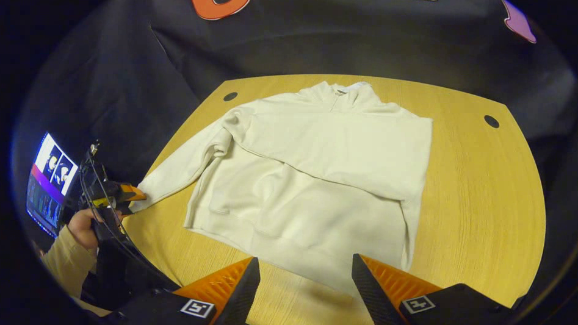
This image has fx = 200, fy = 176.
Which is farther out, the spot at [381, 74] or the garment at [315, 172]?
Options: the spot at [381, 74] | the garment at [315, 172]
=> the spot at [381, 74]
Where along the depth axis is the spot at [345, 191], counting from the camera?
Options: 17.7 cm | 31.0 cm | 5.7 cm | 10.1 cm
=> 31.0 cm
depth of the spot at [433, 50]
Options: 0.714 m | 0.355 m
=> 0.355 m
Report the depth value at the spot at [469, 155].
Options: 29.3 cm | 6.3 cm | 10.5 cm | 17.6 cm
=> 29.3 cm
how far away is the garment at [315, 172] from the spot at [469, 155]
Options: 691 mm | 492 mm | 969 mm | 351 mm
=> 351 mm
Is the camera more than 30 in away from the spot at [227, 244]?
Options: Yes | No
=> No
